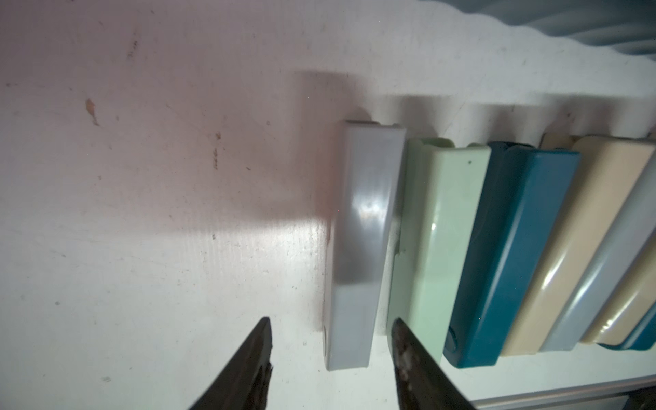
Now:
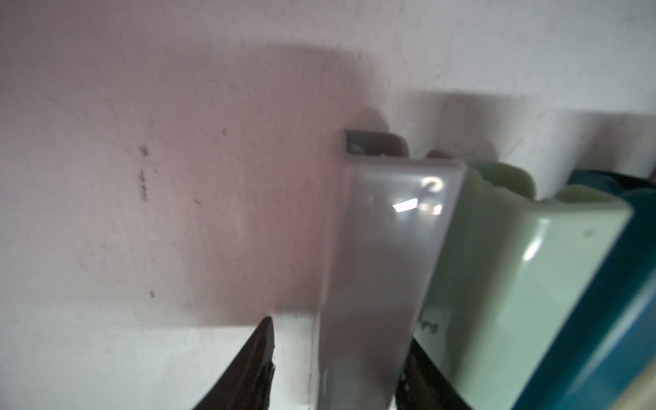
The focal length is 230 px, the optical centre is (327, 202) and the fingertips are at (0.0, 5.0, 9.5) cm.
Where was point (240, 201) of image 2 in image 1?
[276, 168]
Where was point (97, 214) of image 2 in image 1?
[184, 179]
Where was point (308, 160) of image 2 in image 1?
[319, 140]
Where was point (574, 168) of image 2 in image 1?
[488, 140]
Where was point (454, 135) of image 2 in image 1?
[409, 121]
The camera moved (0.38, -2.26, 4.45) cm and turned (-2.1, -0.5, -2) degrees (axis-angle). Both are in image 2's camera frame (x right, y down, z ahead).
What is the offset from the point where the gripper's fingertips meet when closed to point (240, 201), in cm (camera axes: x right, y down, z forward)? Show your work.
Match in image 1: (276, 168)
Lens distortion: small
Corrected for the turn = (276, 168) rotated by (2.1, 0.5, 2) degrees = (279, 158)
Parallax in y = 158 - 201 = -43 px
Pixels from centre = 158 - 202 = -44 px
Depth = (focal length * move down - pixels from centre * move ahead) / parallax = (230 * (-2.26) - (-44) * 4.45) / (-43) = (-519.8 - (-195.8)) / (-43) = -324 / (-43) = 7.5 cm
Right of the camera = (x - centre x) * depth / focal length = (240 - 327) * 7.5 / 230 = -2.8 cm
Down from the camera = (y - centre y) * depth / focal length = (201 - 202) * 7.5 / 230 = 0.0 cm
From the fingertips = (right, down, depth) - fingertips = (-2.8, 0.0, 7.5) - (0.0, 5.0, 9.5) = (-2.8, -5.0, -2.0) cm
Would the fingertips close on that exact spot? no
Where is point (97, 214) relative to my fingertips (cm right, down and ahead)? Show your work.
Match in image 1: (184, 179)
Lens distortion: small
Corrected for the turn = (184, 179) rotated by (2.1, 0.5, 2) degrees = (187, 166)
Parallax in x = 187 - 97 = 90 px
Pixels from centre = 187 - 327 = -140 px
Depth = (focal length * move right - pixels from centre * move ahead) / parallax = (230 * 0.38 - (-140) * 4.45) / 90 = (87.4 - (-623)) / 90 = 710.4 / 90 = 7.9 cm
Right of the camera = (x - centre x) * depth / focal length = (97 - 327) * 7.9 / 230 = -7.9 cm
Down from the camera = (y - centre y) * depth / focal length = (214 - 202) * 7.9 / 230 = 0.4 cm
From the fingertips = (right, down, depth) - fingertips = (-7.9, 0.4, 7.9) - (0.0, 5.0, 9.5) = (-7.9, -4.6, -1.6) cm
Would the fingertips close on that exact spot? no
